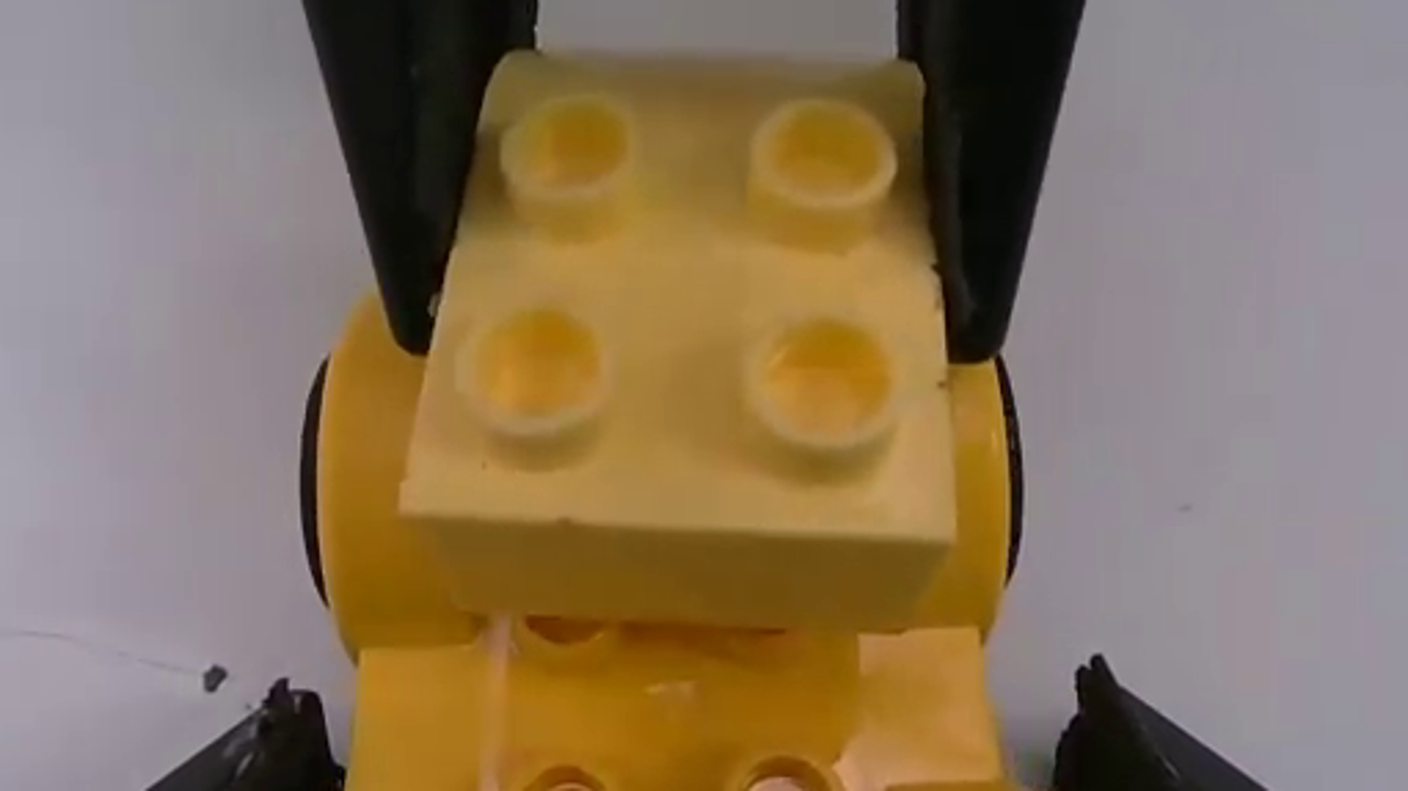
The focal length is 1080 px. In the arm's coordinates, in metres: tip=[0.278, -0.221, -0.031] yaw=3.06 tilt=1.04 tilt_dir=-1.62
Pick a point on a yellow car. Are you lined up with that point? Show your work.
Yellow car: pixel (684, 723)
Where the gripper would land if lowered vertically: (687, 750)
Gap right in the picture: about 0.001 m
Gap up in the picture: about 0.000 m
Picture right, in the arm's axes = (cos(yaw), sin(yaw)) = (cos(3.06), sin(3.06)) = (-0.997, 0.082)
Picture up, in the arm's axes = (-sin(yaw), cos(yaw)) = (-0.082, -0.997)
Move = gap right * picture right + gap up * picture up = 0.001 * (-0.997, 0.082) + 0.000 * (-0.082, -0.997) = (-0.001, 0.000) m
Target = tip + move = (0.278, -0.221) + (-0.001, 0.000) = (0.277, -0.221) m
Distance to move = sqrt((-0.001)^2 + 0.000^2) = 0.001 m
Lined up (within 0.02 m)? 0.001 < 0.02, so yes
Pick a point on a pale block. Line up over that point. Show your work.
Pale block: pixel (679, 323)
Where the gripper would land if lowered vertically: (687, 750)
Gap right in the picture: about 0.002 m
Gap up in the picture: about 0.019 m
Picture right, in the arm's axes = (cos(yaw), sin(yaw)) = (cos(3.06), sin(3.06)) = (-0.997, 0.082)
Picture up, in the arm's axes = (-sin(yaw), cos(yaw)) = (-0.082, -0.997)
Move = gap right * picture right + gap up * picture up = 0.002 * (-0.997, 0.082) + 0.019 * (-0.082, -0.997) = (-0.004, -0.019) m
Target = tip + move = (0.278, -0.221) + (-0.004, -0.019) = (0.274, -0.240) m
Distance to move = sqrt((-0.004)^2 + (-0.019)^2) = 0.019 m
Lined up already (within 0.02 m)? 0.019 < 0.02, so yes
